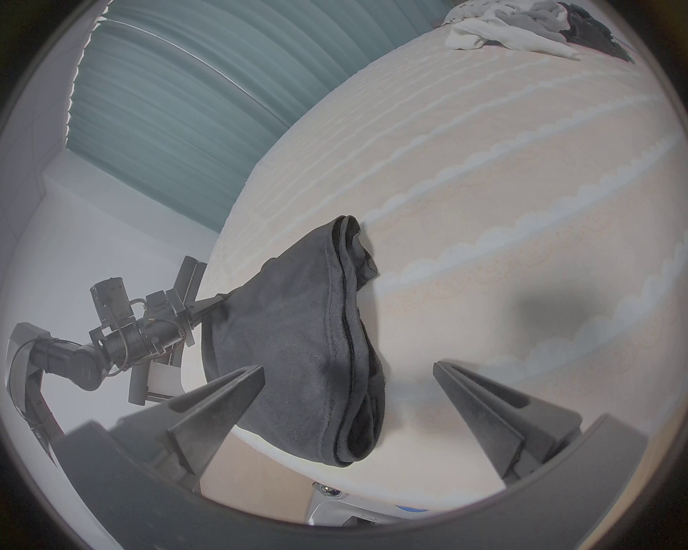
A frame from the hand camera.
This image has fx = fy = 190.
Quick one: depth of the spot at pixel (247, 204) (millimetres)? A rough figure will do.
about 632 mm
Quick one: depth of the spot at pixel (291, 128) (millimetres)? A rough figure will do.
about 932 mm
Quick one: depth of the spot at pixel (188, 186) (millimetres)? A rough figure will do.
about 1471 mm
